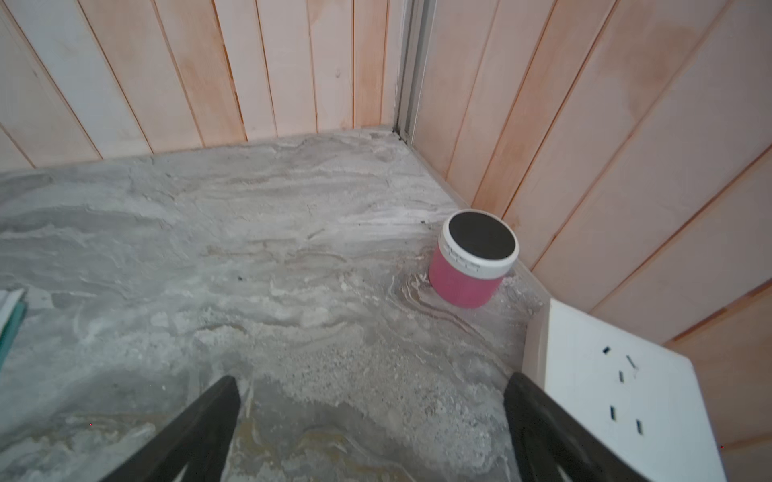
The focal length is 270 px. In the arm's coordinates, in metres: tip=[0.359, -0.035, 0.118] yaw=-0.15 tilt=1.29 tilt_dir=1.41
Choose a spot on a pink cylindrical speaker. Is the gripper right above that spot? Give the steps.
Pink cylindrical speaker: pixel (478, 246)
Where the gripper would land: (360, 457)
Gap right in the picture ≈ 0.090 m
Gap up in the picture ≈ 0.113 m
Picture right, in the arm's axes = (cos(yaw), sin(yaw)) = (cos(-0.15), sin(-0.15)) = (0.989, -0.149)
Picture up, in the arm's axes = (-sin(yaw), cos(yaw)) = (0.149, 0.989)
Move = gap right · picture right + gap up · picture up = 0.090 · (0.989, -0.149) + 0.113 · (0.149, 0.989) = (0.106, 0.098) m
Goal = tip + move = (0.359, -0.035) + (0.106, 0.098) = (0.465, 0.063) m
Distance to move = √(0.106² + 0.098²) = 0.144 m
Lined up (within 0.02 m)? 0.144 ≥ 0.02, so no
